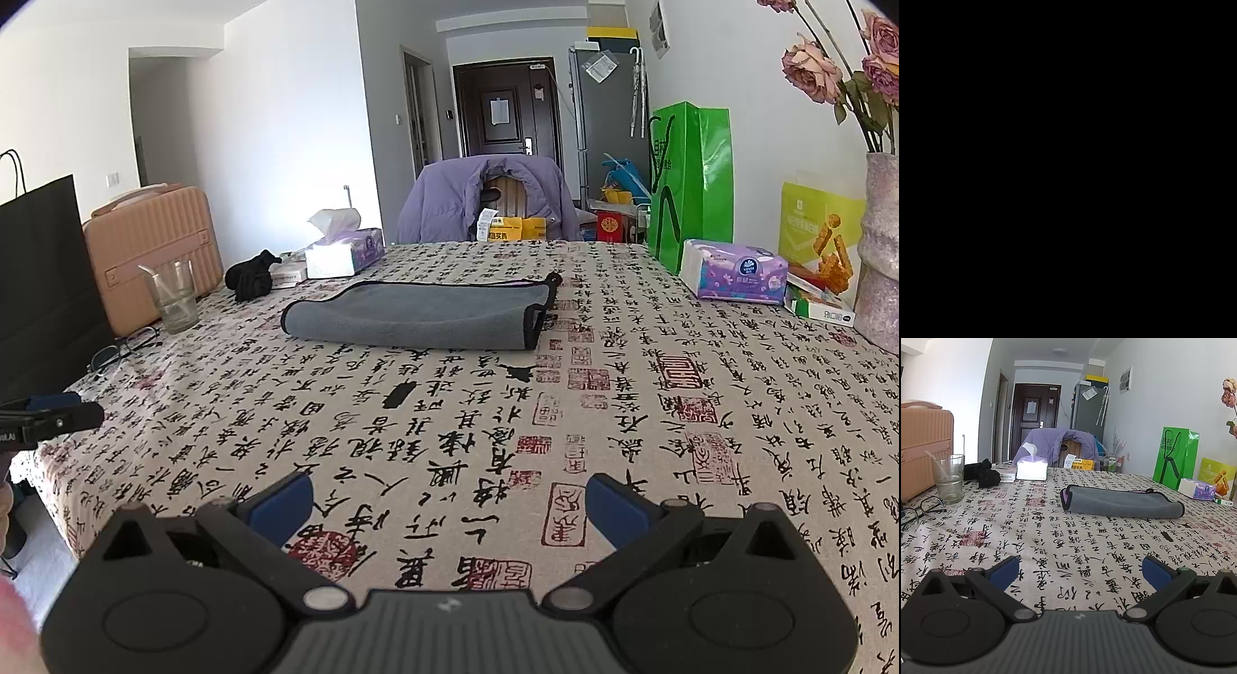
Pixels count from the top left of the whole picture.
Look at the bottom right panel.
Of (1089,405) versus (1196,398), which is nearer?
(1196,398)

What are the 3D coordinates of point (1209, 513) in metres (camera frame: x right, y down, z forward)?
(0.450, 0.021, 0.503)

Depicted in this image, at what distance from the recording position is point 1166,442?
0.77 m

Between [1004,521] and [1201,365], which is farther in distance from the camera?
[1201,365]

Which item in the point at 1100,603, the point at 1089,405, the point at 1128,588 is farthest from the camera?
the point at 1089,405

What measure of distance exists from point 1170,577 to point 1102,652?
0.07 m

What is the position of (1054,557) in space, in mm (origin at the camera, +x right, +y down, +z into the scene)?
(-20, 71, 265)

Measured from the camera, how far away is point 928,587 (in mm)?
67

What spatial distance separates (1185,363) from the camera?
95.0 cm

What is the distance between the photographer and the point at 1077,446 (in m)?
1.24

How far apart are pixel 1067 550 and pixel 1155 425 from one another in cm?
168.8

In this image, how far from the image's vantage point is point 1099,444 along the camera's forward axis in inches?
103.88

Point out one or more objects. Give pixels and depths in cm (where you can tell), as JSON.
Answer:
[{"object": "grey towel", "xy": [1123, 503]}, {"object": "calligraphy tablecloth", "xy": [1056, 544], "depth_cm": 29.6}, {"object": "glass", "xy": [948, 478]}]

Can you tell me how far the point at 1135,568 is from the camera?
25.2cm

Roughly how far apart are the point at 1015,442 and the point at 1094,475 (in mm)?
4401

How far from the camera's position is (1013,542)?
0.922 ft

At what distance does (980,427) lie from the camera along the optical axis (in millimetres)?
2554

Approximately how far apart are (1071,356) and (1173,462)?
4.09 m
